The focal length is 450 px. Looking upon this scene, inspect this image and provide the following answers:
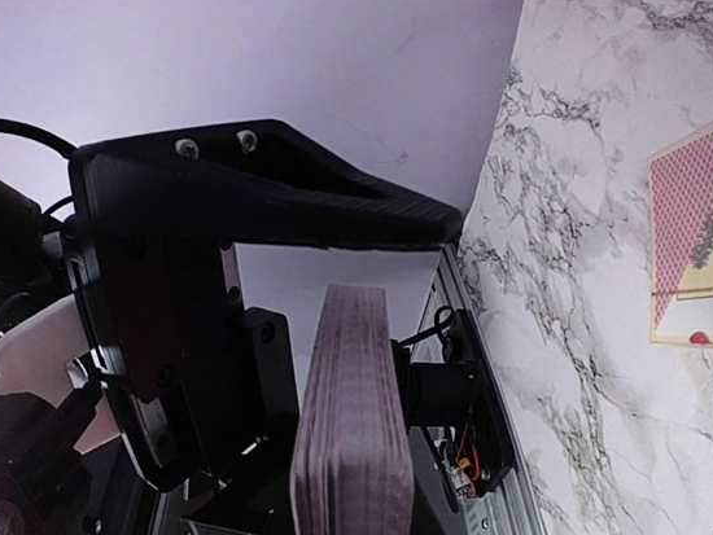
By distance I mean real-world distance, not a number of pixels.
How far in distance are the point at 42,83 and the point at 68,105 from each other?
0.157ft

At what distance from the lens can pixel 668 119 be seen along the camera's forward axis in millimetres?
189

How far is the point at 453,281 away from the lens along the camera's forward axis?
529mm

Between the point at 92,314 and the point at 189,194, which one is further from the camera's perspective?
the point at 92,314

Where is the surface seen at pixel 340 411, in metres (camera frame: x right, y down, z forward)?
(-0.002, 0.022, 0.065)

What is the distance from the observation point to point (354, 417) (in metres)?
0.063

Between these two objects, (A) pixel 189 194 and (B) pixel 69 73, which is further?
(B) pixel 69 73

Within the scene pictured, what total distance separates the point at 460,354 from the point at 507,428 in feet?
0.396

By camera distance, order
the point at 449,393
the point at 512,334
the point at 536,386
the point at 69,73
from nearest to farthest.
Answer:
the point at 536,386
the point at 512,334
the point at 449,393
the point at 69,73

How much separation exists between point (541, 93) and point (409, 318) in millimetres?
407

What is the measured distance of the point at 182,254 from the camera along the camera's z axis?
0.129 meters

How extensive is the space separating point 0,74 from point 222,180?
57.8cm

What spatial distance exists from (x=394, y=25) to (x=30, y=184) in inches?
20.24

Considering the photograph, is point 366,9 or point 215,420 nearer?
point 215,420

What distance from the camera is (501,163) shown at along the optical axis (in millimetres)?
416

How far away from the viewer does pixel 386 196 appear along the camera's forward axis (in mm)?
95

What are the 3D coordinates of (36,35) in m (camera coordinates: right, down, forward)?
(-0.377, -0.274, 0.384)

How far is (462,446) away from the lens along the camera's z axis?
0.393 metres

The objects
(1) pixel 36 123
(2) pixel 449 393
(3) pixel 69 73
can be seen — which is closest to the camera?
(2) pixel 449 393

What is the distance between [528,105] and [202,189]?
355mm

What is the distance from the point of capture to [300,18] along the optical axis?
1.345 ft

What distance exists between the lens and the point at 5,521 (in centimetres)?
6.6

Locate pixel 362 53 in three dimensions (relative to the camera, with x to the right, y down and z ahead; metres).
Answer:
(0.007, -0.225, 0.435)
